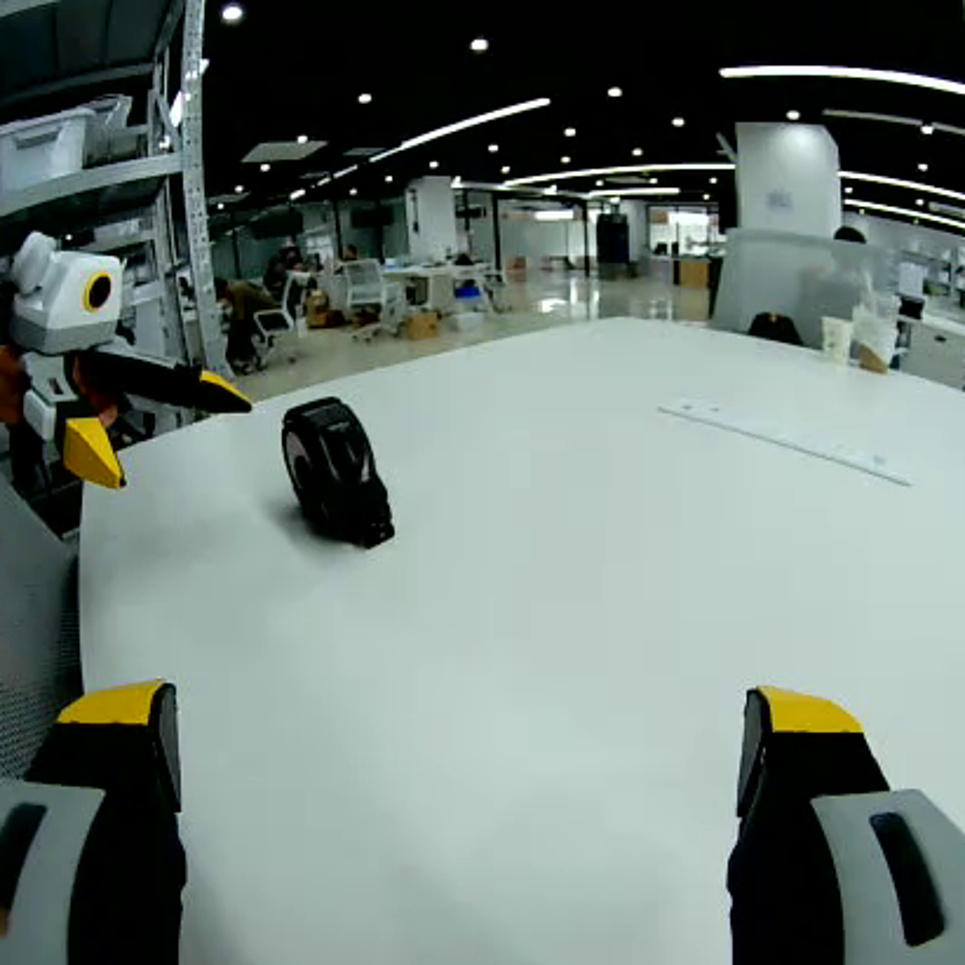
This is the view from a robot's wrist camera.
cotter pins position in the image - Cotter pins not found
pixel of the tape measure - 341,470
